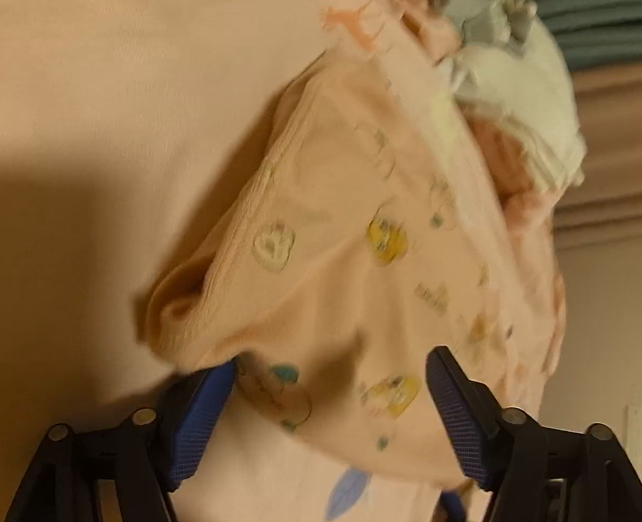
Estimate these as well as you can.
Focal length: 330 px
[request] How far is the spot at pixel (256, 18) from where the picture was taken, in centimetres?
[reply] About 13.5 centimetres
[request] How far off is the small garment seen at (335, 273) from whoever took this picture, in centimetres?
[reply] About 12.2 centimetres
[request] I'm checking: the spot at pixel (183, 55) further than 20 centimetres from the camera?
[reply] No
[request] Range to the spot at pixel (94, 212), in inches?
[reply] About 3.0 inches
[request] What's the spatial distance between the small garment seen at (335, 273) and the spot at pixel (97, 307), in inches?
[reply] About 3.2 inches
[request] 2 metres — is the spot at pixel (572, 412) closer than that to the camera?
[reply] Yes
